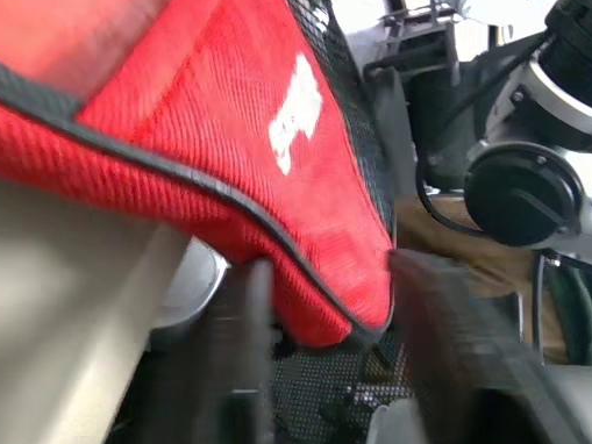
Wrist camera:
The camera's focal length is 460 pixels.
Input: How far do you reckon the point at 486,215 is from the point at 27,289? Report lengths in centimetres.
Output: about 22.6 cm
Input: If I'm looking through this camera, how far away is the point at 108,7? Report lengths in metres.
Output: about 0.096 m
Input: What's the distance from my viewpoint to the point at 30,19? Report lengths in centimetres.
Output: about 8.2 cm
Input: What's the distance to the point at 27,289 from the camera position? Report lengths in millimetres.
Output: about 99 mm
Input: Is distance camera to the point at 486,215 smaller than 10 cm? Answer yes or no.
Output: no
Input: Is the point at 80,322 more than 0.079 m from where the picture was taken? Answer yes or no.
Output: yes
